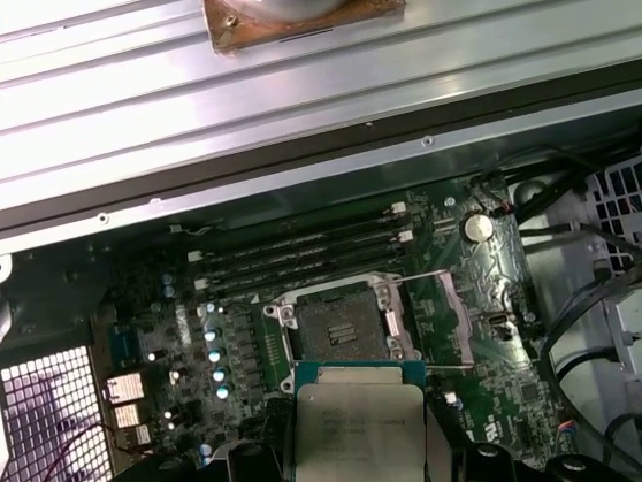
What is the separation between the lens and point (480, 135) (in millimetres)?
185

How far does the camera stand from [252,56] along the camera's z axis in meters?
0.37

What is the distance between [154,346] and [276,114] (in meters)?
0.20

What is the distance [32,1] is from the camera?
14.74 inches

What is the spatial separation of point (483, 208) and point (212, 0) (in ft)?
0.88

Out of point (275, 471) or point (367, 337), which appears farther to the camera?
point (367, 337)

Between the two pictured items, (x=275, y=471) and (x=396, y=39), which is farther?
(x=396, y=39)

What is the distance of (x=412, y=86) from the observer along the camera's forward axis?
359 millimetres

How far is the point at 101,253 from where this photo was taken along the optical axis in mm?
286

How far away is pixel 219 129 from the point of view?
0.36 meters

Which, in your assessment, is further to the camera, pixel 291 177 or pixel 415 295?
pixel 415 295

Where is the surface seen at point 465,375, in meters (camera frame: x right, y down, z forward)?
(0.103, 0.096, 0.324)

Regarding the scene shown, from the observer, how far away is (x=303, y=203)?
308mm

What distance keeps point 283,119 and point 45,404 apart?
0.813 feet

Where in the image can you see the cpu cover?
(437,318)

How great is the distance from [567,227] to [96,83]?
15.31 inches

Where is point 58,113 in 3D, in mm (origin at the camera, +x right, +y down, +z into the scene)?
(-211, -103, 369)

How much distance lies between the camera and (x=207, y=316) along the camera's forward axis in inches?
13.13
